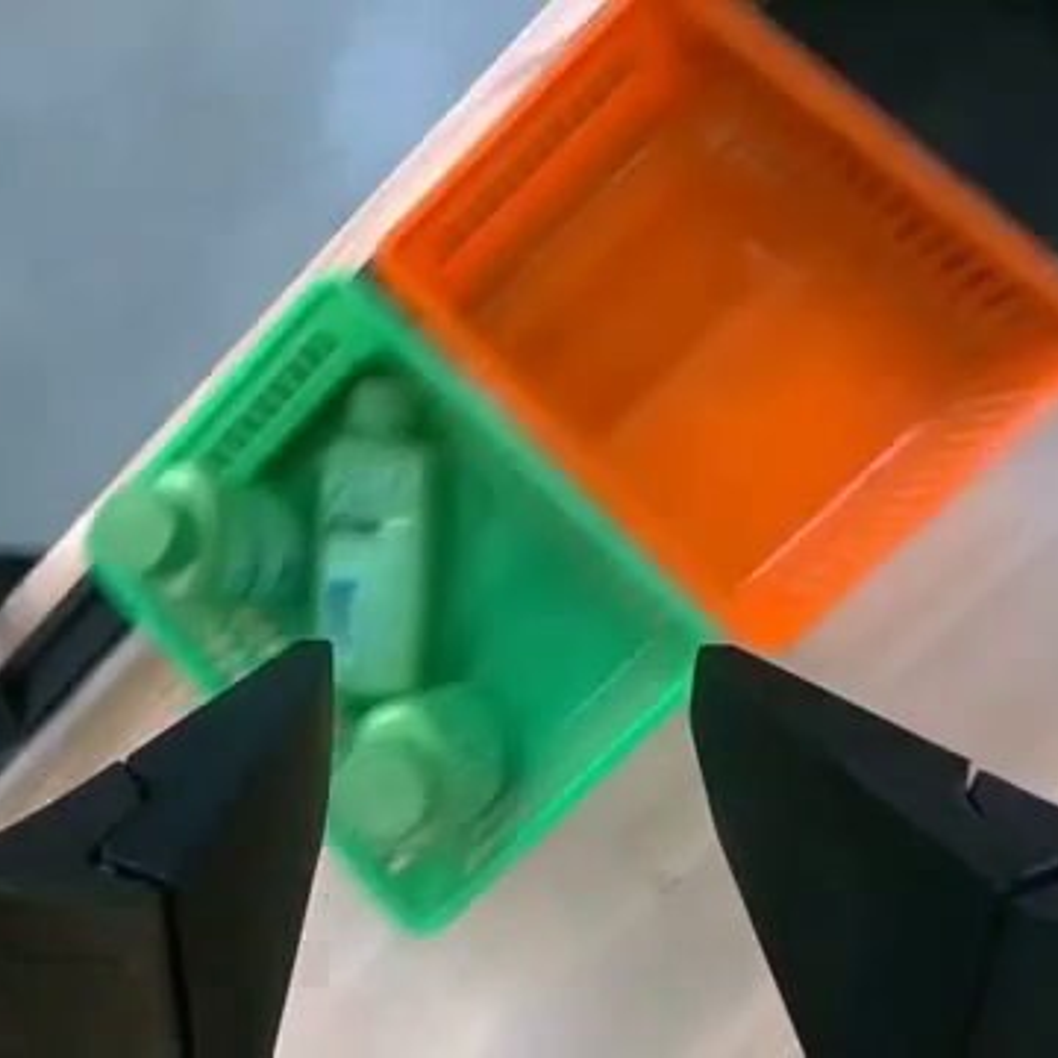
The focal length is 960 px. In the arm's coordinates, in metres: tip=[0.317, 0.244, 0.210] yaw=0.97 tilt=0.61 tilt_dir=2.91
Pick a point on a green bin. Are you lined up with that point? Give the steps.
Green bin: pixel (601, 636)
Where the gripper would land if lowered vertically: (607, 730)
Error right in the picture: about -0.003 m
Error up in the picture: about 0.029 m
Picture right, in the arm's axes = (cos(yaw), sin(yaw)) = (cos(0.97), sin(0.97)) = (0.565, 0.825)
Picture up, in the arm's axes = (-sin(yaw), cos(yaw)) = (-0.825, 0.565)
Move = error right * picture right + error up * picture up = -0.003 * (0.565, 0.825) + 0.029 * (-0.825, 0.565) = (-0.026, 0.014) m
Goal = tip + move = (0.317, 0.244) + (-0.026, 0.014) = (0.291, 0.258) m
Length of the move = sqrt((-0.026)^2 + 0.014^2) = 0.030 m
Lined up (within 0.02 m)? 0.030 >= 0.02, so no
